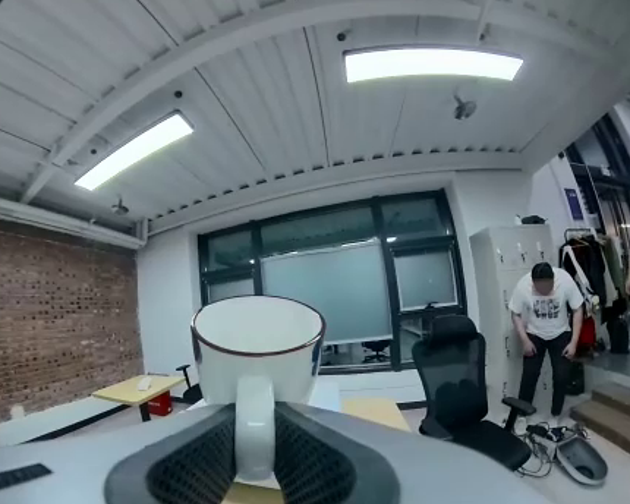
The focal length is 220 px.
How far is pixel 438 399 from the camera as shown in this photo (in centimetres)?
117.7

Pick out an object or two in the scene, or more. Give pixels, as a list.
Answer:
- cup [258,347]

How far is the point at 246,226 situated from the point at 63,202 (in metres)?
2.61

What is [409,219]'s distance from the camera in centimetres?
318.3

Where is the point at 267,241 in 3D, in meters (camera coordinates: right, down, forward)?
(-0.704, -0.175, 3.314)

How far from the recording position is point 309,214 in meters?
3.29

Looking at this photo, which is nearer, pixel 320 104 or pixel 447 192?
pixel 320 104

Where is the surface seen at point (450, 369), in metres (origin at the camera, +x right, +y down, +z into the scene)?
(0.903, 0.696, 1.258)

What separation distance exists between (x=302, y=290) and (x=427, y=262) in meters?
1.71

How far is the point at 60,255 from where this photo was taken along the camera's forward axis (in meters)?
1.67

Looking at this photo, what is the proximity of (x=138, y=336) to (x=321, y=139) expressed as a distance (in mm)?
3790

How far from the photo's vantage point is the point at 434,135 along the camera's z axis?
2.49m

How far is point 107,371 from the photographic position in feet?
6.26

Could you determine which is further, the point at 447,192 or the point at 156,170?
the point at 447,192

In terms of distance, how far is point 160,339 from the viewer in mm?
2656

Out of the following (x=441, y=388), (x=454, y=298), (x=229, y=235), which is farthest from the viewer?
(x=229, y=235)

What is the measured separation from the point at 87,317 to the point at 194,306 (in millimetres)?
1529

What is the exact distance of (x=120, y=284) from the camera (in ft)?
8.36
